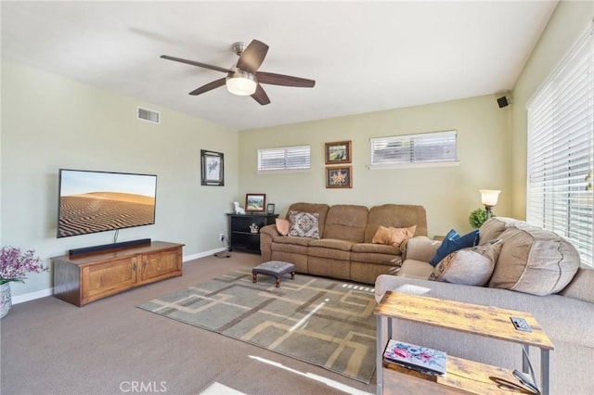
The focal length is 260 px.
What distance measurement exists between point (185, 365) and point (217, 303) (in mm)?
1024

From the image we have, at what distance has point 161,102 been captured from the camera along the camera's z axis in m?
4.08

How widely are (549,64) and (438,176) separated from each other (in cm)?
205

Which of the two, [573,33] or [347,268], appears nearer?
[573,33]

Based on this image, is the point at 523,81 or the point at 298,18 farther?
the point at 523,81

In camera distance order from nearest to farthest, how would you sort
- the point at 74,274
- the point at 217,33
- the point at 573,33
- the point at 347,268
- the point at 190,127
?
the point at 573,33
the point at 217,33
the point at 74,274
the point at 347,268
the point at 190,127

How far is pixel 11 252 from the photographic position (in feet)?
8.57

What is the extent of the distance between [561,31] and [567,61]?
26cm

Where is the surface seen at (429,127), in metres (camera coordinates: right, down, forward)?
(2.07, -1.09, 4.11)

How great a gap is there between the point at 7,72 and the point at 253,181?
12.3ft

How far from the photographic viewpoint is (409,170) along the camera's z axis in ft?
13.9

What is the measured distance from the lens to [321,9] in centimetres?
199

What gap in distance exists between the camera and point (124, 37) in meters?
2.35

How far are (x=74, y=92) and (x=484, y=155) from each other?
5549 millimetres

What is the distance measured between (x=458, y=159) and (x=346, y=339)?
3196 mm

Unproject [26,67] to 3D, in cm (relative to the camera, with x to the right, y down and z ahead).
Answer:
(-298, -144, 290)

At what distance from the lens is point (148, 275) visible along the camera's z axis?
3445mm

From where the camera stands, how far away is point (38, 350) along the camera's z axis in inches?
78.9

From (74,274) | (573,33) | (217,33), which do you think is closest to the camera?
(573,33)

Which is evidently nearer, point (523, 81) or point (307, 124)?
point (523, 81)

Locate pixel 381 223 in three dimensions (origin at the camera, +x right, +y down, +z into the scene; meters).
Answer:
(1.34, 0.42, 4.16)

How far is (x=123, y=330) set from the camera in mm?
2314

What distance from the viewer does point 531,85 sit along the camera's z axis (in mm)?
2695
